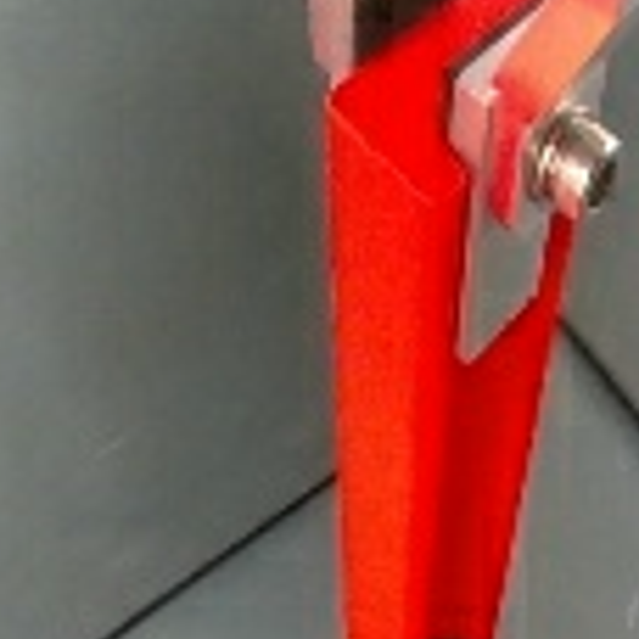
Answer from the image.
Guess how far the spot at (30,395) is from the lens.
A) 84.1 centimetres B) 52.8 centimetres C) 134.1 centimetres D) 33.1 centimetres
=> D) 33.1 centimetres
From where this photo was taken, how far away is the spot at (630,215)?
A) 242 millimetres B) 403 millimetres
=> B) 403 millimetres
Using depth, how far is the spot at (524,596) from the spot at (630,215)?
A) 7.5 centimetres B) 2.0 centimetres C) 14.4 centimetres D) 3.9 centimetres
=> C) 14.4 centimetres
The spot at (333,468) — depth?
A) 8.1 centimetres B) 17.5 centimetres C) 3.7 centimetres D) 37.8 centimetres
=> D) 37.8 centimetres
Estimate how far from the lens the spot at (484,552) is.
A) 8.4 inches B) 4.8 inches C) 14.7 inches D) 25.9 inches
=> A) 8.4 inches
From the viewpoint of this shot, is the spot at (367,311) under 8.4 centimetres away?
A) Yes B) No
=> B) No
